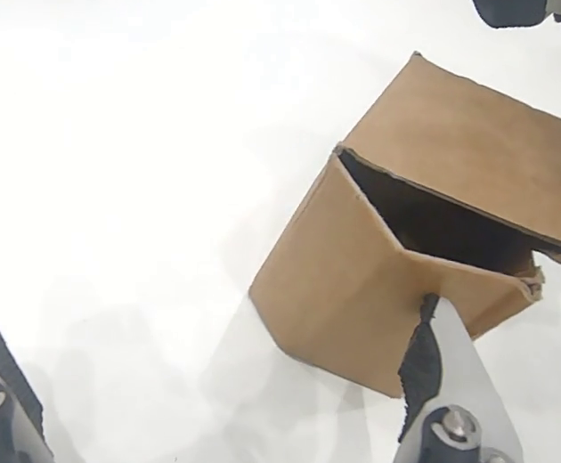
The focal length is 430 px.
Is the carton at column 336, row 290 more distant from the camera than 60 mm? Yes
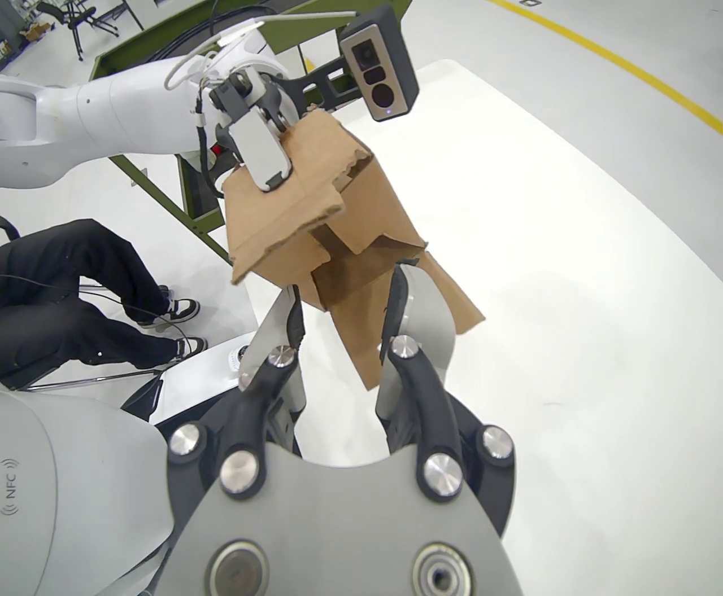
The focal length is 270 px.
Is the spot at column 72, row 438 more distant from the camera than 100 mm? Yes
